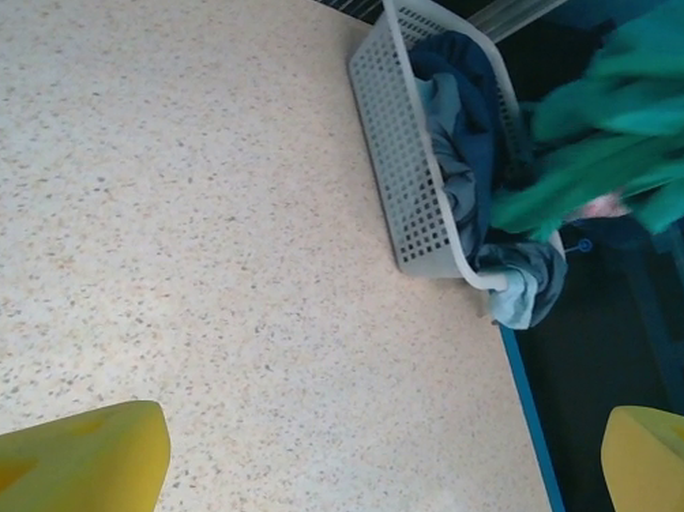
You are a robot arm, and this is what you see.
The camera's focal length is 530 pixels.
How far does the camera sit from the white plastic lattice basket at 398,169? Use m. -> 0.571 m
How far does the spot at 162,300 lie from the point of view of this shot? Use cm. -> 39.7 cm
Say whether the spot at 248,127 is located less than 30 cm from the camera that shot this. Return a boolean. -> false
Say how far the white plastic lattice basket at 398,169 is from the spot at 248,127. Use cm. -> 16.6 cm
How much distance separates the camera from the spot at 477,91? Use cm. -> 51.9 cm
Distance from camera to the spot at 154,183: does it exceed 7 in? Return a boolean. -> true
